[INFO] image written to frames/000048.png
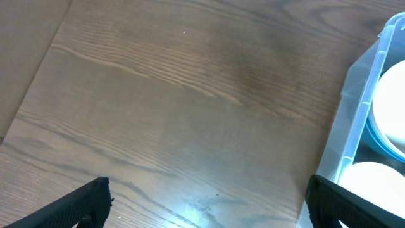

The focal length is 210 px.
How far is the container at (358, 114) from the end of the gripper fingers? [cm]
26.9 centimetres

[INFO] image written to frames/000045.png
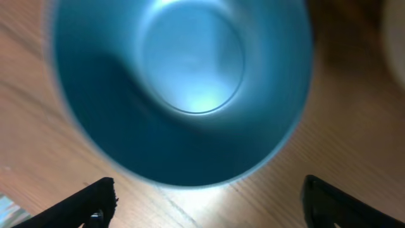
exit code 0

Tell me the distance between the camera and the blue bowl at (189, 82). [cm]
19.0 centimetres

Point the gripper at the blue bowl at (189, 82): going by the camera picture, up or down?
up

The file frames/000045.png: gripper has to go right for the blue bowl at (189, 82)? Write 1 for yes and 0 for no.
0

